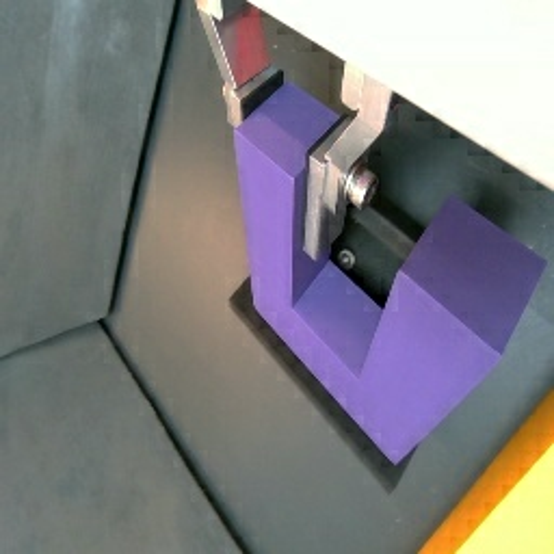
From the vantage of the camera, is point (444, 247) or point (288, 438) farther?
point (288, 438)

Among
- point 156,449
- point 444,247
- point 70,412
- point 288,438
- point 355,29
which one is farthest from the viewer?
point 70,412

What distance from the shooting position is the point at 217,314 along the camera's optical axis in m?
0.27

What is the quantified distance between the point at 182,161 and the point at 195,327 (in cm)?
10.4

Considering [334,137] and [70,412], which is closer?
[334,137]

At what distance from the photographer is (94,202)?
30.3cm

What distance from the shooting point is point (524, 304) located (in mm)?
93

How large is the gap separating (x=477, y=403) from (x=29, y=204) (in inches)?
14.19

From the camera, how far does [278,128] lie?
125 mm

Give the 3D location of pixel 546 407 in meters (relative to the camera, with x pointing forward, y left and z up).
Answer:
(0.149, -0.123, -0.044)

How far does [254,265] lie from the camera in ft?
0.57

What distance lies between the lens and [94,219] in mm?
309

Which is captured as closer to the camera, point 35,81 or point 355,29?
point 355,29

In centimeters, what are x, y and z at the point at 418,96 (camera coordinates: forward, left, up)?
(6.9, -3.0, 2.8)

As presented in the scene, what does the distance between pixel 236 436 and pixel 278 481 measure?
0.04 metres

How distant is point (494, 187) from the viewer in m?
0.16

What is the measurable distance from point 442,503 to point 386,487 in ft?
0.15

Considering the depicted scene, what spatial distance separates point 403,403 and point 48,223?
1.044ft

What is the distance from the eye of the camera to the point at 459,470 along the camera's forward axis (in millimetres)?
181

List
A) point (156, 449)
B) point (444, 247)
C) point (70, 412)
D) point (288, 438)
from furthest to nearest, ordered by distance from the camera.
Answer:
point (70, 412)
point (156, 449)
point (288, 438)
point (444, 247)

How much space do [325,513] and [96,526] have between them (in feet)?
0.66

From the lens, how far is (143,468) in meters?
0.30

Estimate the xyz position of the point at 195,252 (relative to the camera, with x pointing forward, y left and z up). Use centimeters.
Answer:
(27.8, 6.2, 1.5)
